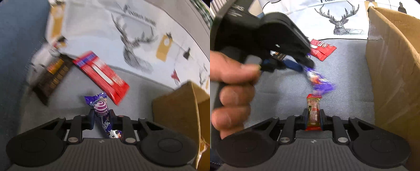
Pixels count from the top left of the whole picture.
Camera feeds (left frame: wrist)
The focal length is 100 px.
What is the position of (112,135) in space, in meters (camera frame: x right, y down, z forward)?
(0.015, 0.074, 0.137)

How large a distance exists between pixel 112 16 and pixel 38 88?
1.017ft

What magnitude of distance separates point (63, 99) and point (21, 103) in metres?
0.095

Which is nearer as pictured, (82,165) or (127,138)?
(82,165)

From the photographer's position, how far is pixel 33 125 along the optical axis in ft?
0.472

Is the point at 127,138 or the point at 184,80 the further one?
the point at 184,80

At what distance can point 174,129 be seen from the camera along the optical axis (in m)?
0.159

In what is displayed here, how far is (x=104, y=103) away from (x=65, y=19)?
0.972 ft

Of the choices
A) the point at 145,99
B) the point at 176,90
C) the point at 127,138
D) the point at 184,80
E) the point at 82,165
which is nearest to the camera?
the point at 82,165

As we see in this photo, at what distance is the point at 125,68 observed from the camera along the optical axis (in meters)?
0.273

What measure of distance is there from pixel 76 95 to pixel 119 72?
0.130 meters

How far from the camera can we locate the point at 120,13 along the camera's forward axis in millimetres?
259

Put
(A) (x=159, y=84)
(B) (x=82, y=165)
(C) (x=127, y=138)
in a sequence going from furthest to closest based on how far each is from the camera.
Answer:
(A) (x=159, y=84) > (C) (x=127, y=138) > (B) (x=82, y=165)

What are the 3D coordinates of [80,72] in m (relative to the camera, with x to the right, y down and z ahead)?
(-0.052, -0.035, 0.224)

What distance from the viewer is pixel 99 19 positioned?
267mm

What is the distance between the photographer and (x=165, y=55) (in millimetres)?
349

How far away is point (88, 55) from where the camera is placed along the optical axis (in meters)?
0.240

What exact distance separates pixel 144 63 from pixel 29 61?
346 mm

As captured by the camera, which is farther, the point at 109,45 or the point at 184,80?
the point at 184,80

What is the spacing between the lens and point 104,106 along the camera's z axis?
13.0 cm

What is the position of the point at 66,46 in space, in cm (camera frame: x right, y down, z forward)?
(-10.5, -12.3, 25.7)

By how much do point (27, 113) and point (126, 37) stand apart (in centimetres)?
37.4

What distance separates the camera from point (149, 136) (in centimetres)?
6.2
